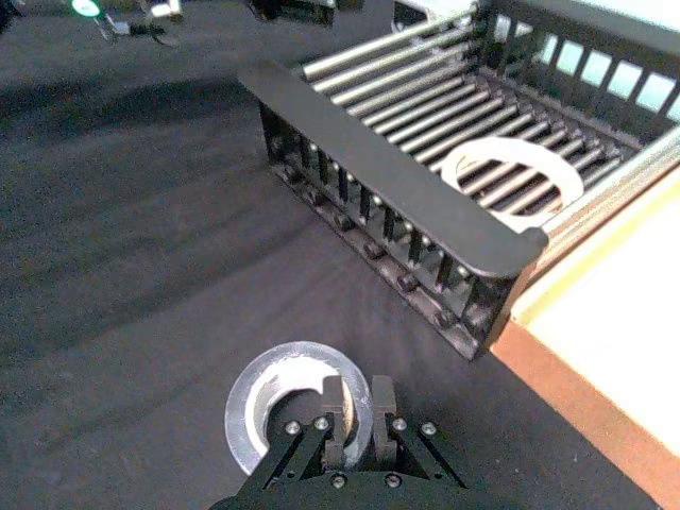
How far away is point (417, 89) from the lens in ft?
1.252

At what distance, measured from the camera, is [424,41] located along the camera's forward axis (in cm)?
35.7

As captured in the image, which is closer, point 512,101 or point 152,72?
point 512,101

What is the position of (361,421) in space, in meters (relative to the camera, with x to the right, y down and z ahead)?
(0.008, 0.067, 0.173)

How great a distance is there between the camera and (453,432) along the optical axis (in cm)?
20.2

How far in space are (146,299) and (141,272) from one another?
23mm

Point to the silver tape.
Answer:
[256,415]

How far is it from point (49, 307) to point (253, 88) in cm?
18.7

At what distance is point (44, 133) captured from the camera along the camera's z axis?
0.392 meters

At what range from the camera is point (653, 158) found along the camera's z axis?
0.704ft

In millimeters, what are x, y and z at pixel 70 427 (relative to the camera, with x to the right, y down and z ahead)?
(-139, 85, 212)

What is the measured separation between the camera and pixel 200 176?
1.106ft

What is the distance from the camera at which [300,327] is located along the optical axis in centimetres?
24.3

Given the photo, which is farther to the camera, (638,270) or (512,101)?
(512,101)

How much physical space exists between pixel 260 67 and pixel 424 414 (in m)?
0.229

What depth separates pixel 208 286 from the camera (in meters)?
0.265

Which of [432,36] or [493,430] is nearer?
[493,430]

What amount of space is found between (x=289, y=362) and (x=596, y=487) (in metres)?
0.148
